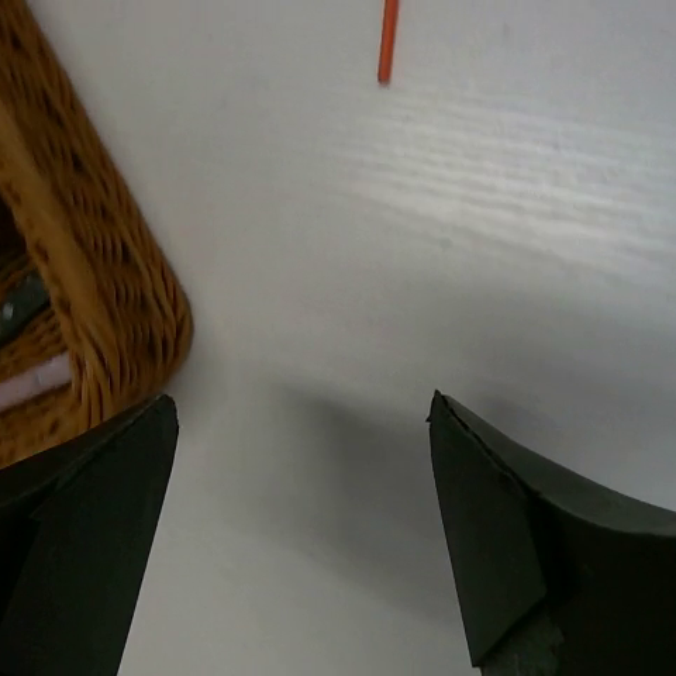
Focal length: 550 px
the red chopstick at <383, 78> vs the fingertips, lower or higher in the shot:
higher
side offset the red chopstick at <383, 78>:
right: 2.7 cm
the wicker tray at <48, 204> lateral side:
left
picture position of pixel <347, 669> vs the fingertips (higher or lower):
lower
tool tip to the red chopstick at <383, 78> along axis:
12.2 cm
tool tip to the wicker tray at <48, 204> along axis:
7.4 cm
